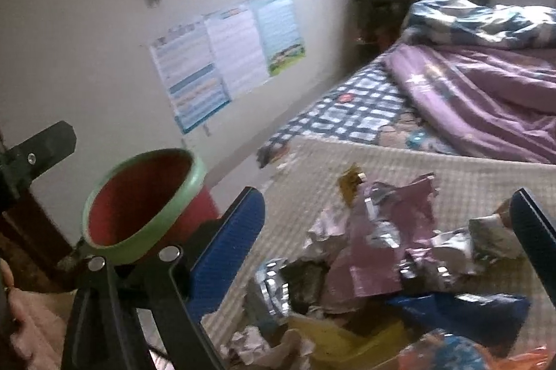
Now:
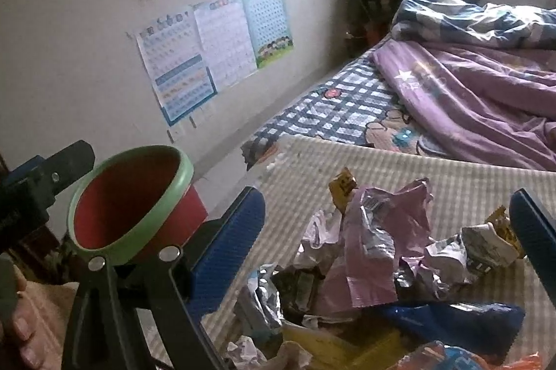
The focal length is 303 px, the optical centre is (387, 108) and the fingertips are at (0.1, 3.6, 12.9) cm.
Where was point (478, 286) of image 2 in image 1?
[484, 277]
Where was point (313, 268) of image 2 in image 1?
[320, 260]
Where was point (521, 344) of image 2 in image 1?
[528, 337]
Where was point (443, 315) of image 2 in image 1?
[446, 305]
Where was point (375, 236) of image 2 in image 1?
[378, 227]
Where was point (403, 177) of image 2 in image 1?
[412, 174]
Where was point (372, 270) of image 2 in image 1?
[375, 259]
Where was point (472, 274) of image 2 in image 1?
[478, 266]
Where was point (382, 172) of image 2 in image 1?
[391, 169]
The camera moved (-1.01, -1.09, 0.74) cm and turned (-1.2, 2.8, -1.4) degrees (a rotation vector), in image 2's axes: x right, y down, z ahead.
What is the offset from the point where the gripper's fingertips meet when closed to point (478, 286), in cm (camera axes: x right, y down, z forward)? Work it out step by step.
Same point in image 1: (484, 277)
Lens distortion: too large to triangulate
Depth by eye ≈ 23.9 cm
Right of the camera ≈ 8.6 cm
Down from the camera ≈ 16.8 cm
From the fingertips = (right, down, depth) − fingertips = (8.6, 16.8, 23.9) − (0.1, 3.6, 12.9) = (8.5, 13.2, 11.0) cm
If I closed now, would that point be between the fingertips? no
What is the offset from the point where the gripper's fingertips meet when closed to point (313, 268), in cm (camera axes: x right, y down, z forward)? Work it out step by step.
Same point in image 1: (320, 260)
Lens distortion: too large to triangulate
Depth by eye ≈ 22.5 cm
Right of the camera ≈ -6.3 cm
Down from the camera ≈ 13.6 cm
From the fingertips = (right, down, depth) − fingertips = (-6.3, 13.6, 22.5) − (0.1, 3.6, 12.9) = (-6.4, 10.0, 9.6) cm
If I closed now, would that point be between the fingertips? no
